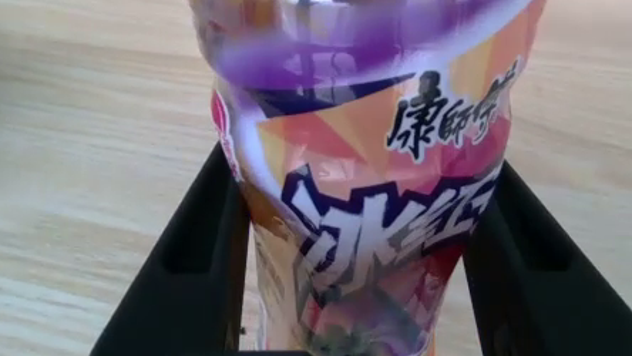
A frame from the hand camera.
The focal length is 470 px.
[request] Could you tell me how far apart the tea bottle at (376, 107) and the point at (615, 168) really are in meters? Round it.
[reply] 0.26
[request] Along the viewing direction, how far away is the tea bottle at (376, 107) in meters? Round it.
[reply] 0.07
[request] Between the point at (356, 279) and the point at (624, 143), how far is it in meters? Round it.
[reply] 0.26
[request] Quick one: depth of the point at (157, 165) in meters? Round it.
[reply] 0.27
